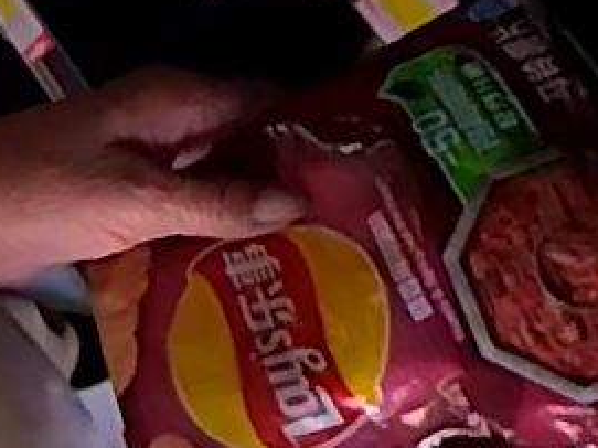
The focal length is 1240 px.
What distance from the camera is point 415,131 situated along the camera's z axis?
401 mm

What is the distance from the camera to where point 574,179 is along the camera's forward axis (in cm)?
38.8

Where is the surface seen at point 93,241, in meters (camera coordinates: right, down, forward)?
(-0.067, 0.006, 0.399)

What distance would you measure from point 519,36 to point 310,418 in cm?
14.4

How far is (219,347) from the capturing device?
16.05 inches

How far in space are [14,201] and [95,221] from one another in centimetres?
2.7

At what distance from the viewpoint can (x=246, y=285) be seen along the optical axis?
41.6 centimetres

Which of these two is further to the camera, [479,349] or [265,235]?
[265,235]

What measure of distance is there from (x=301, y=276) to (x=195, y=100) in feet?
0.228

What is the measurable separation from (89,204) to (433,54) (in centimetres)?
12.5

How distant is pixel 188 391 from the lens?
40.2cm

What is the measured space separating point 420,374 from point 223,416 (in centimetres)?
6.4

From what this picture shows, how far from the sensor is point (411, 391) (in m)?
0.383

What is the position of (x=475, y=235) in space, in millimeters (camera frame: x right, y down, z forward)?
(54, 3, 387)

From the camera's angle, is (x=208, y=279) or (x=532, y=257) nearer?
(x=532, y=257)

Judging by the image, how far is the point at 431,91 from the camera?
16.01 inches

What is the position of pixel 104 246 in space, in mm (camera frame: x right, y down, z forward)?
(-63, 7, 401)

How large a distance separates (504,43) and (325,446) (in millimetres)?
145

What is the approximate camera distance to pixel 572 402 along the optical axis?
374mm

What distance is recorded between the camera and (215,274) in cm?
42.1
